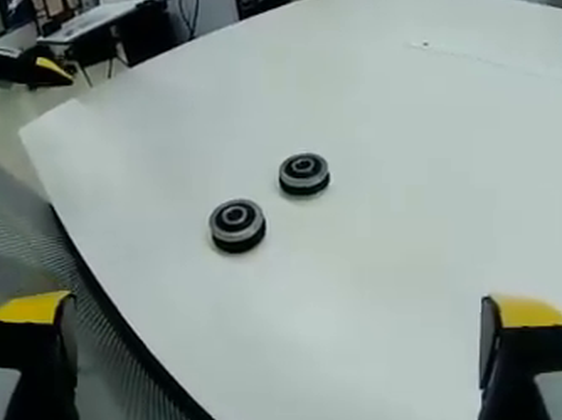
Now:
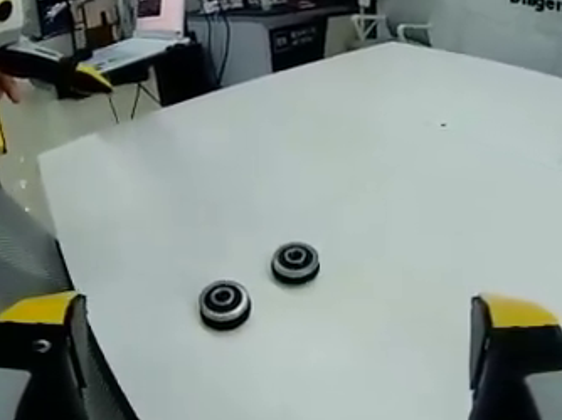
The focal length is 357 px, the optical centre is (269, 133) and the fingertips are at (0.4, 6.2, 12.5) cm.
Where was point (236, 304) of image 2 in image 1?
[249, 222]
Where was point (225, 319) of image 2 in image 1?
[240, 238]
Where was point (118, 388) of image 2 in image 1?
[132, 334]
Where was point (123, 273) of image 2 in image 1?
[123, 221]
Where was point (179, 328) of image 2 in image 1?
[192, 256]
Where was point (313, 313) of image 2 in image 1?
[328, 225]
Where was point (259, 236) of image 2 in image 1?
[261, 156]
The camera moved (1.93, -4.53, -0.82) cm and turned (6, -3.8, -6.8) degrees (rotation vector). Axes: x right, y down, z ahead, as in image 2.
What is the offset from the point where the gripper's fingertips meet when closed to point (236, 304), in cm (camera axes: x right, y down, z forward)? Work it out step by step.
Match in image 1: (249, 222)
Lens distortion: too large to triangulate
Depth by eye ~ 26.1 cm
Right of the camera ~ -2.7 cm
Down from the camera ~ 13.8 cm
Offset = (right, down, depth) - fingertips = (-2.7, 13.8, 26.1) - (0.4, 6.2, 12.5) = (-3.1, 7.6, 13.6) cm
Is that point where the fingertips would close? no
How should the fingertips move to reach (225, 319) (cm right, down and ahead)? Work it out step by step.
Match in image 1: (240, 238)
Lens distortion: too large to triangulate
Depth by eye ~ 25.1 cm
Right of the camera ~ -3.4 cm
Down from the camera ~ 14.6 cm
Offset = (right, down, depth) - fingertips = (-3.4, 14.6, 25.1) - (0.4, 6.2, 12.5) = (-3.8, 8.4, 12.6) cm
Is that point where the fingertips would close? no
